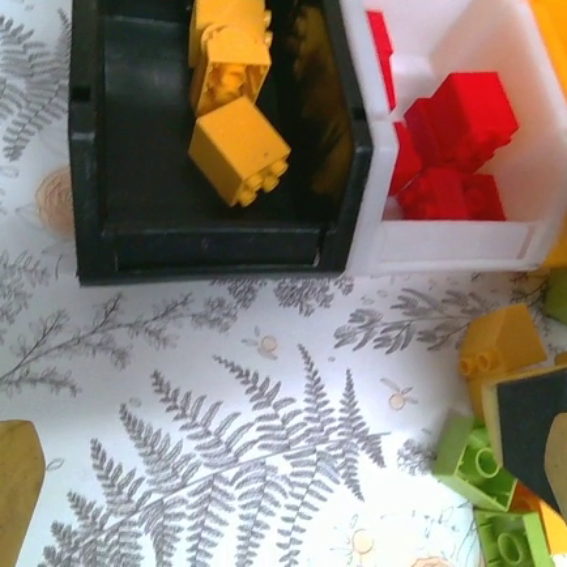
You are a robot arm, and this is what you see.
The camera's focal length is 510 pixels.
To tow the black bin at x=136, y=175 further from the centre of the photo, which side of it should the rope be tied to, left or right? left
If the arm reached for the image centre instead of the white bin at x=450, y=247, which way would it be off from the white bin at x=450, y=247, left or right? left
